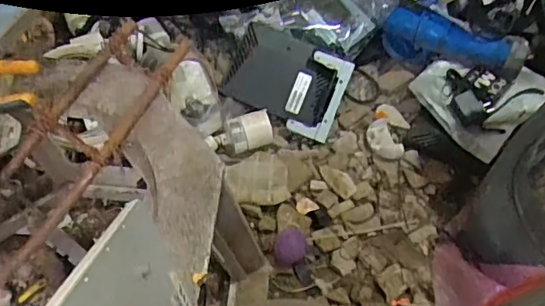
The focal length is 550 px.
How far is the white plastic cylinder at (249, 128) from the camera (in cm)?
95.9
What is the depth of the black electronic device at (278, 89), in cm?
100.0
